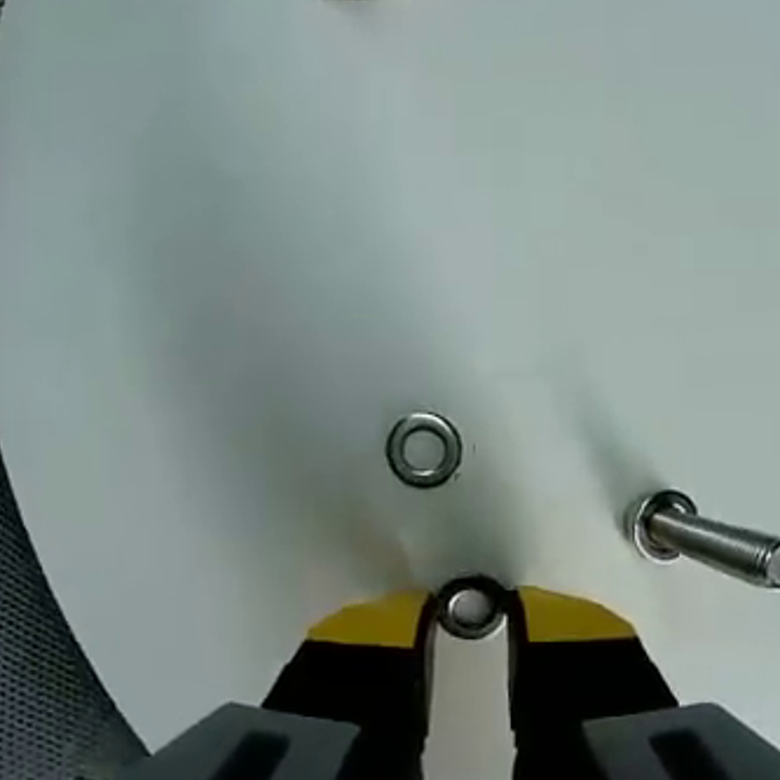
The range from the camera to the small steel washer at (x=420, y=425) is 13.3 centimetres.
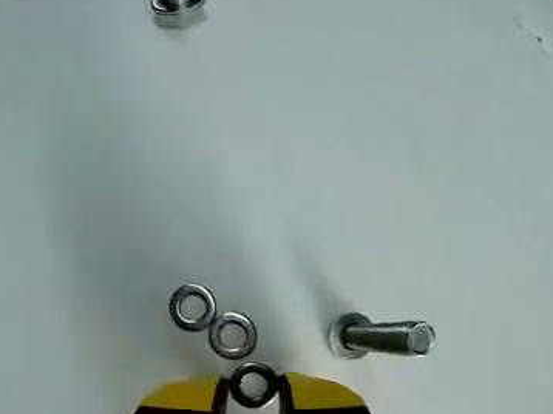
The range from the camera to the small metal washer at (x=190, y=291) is 13.5 centimetres.
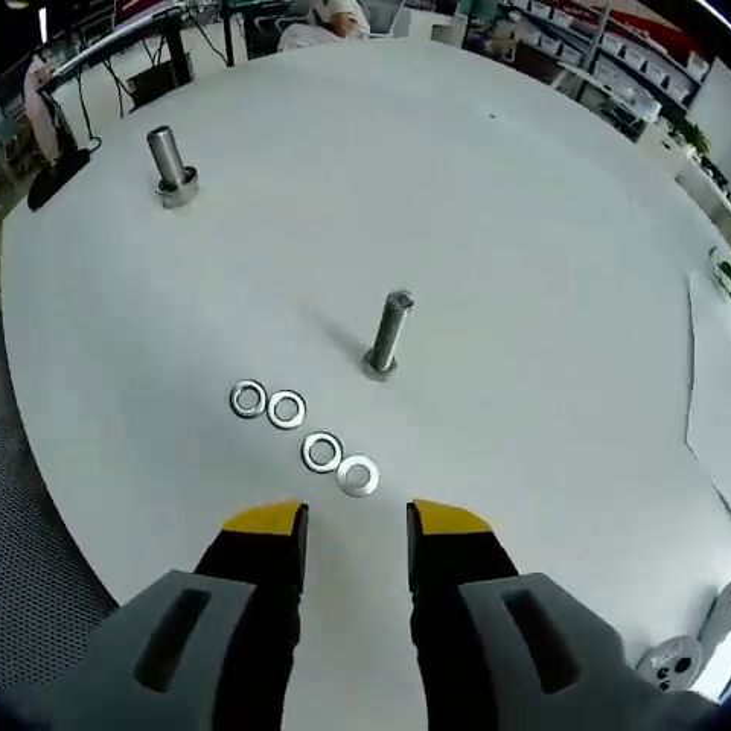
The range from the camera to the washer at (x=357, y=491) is 13.7 centimetres.
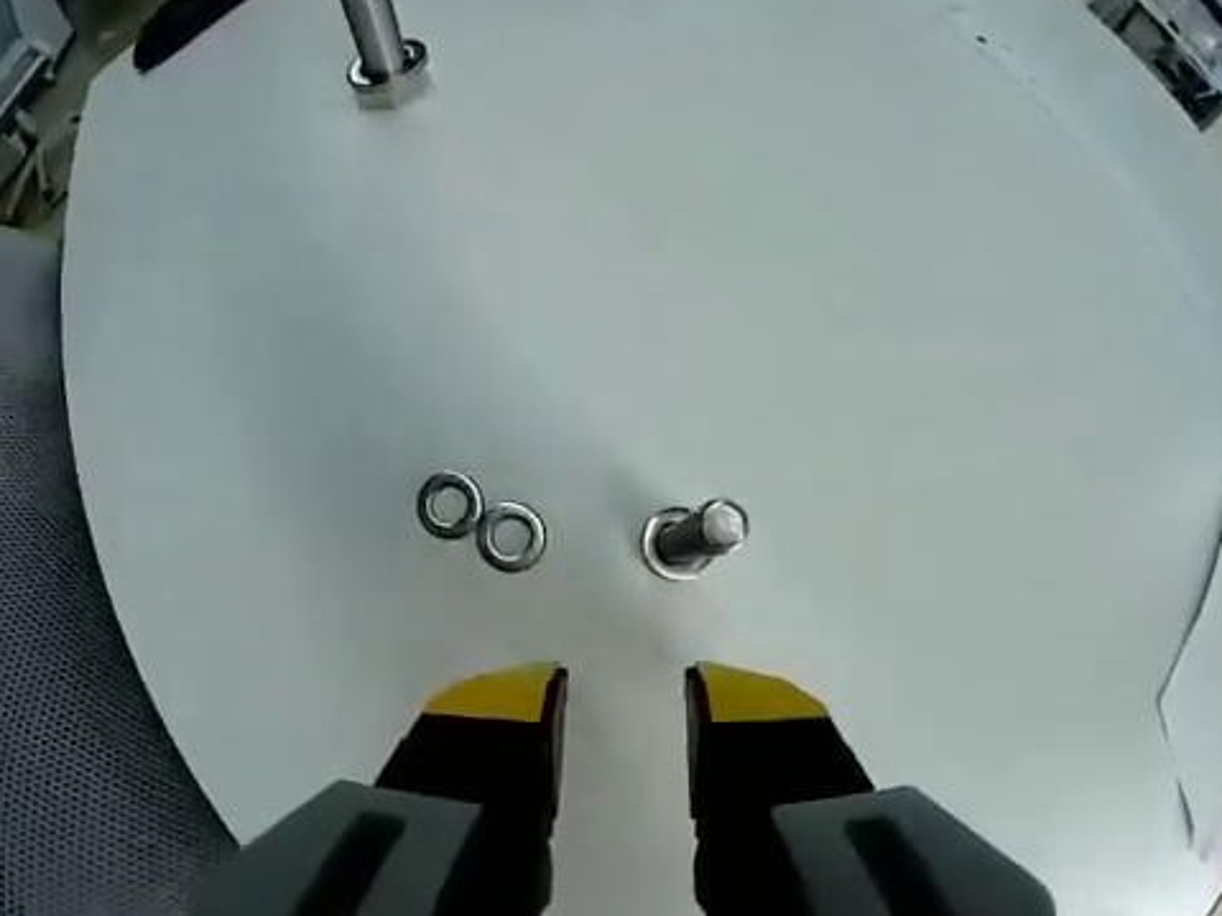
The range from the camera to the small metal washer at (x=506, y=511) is 14.9 centimetres.
